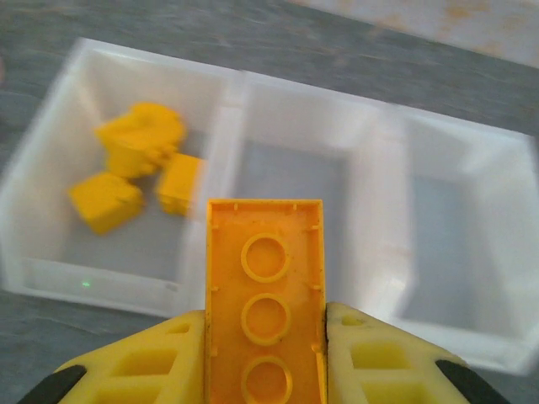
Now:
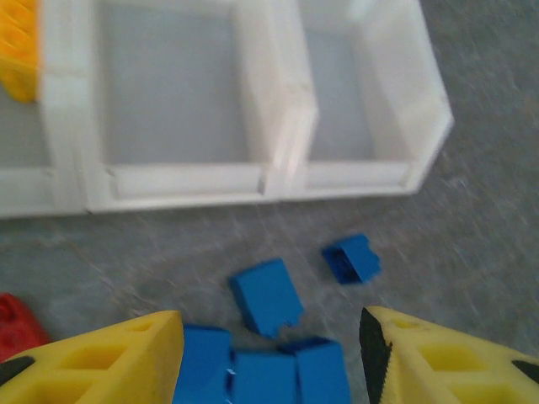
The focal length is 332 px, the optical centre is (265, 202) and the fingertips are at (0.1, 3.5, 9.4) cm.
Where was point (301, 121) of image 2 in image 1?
[395, 284]
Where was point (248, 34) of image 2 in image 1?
[356, 181]
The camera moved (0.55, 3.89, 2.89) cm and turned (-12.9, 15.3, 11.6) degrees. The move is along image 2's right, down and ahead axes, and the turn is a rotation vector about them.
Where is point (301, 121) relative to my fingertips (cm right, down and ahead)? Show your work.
Match in image 1: (395, 284)
Lens distortion: small
Without the rotation = (395, 284) rotated by (12.9, -15.3, -11.6) degrees = (304, 188)
Disparity in y = 188 - 121 = 67 px
Pixels from centre = 188 - 202 = -14 px
Depth = (focal length * move down - pixels from centre * move ahead) / disparity = (332 * 3.89 - (-14) * 2.89) / 67 = (1291.48 - (-40.46)) / 67 = 1331.94 / 67 = 19.9 cm
Right of the camera = (x - centre x) * depth / focal length = (301 - 265) * 19.9 / 332 = 2.2 cm
Down from the camera = (y - centre y) * depth / focal length = (121 - 202) * 19.9 / 332 = -4.9 cm
Offset = (right, down, depth) - fingertips = (2.2, -4.9, 19.9) - (0.1, 3.5, 9.4) = (2.1, -8.4, 10.5) cm
Would closing now pinch that exact spot? no
